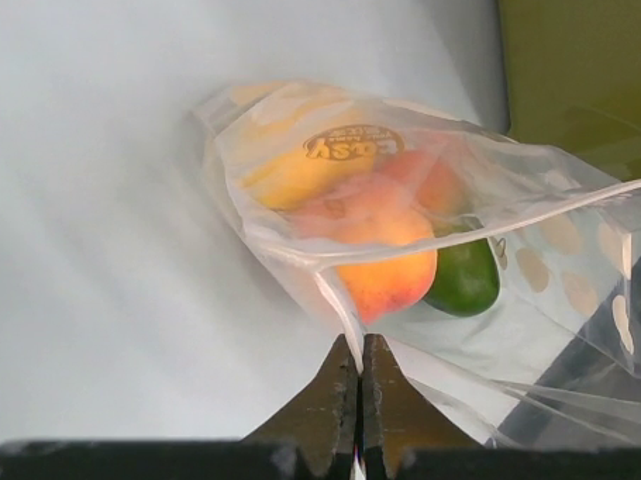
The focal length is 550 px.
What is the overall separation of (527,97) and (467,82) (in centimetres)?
4.8

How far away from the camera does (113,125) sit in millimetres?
293

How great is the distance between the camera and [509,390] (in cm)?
39.1

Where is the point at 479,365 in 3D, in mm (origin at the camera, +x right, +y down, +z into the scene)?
(114, 89, 383)

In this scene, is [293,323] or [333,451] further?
[293,323]

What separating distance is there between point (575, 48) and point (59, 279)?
337 mm

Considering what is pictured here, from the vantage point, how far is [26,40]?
278mm

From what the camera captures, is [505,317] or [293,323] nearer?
[293,323]

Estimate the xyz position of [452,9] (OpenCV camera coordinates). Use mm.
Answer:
(102, -177, 425)

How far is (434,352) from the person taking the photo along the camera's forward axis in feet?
1.205

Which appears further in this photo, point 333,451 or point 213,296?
point 213,296

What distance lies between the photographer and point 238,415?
0.963ft

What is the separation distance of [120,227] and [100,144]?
0.042 metres

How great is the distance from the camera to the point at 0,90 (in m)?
0.270

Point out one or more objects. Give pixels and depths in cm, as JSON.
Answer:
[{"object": "orange-yellow fruit", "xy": [281, 176], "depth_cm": 28.0}]

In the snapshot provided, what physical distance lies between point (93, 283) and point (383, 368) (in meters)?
0.204

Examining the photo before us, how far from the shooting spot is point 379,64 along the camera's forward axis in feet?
1.257

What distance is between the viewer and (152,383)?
0.280 metres
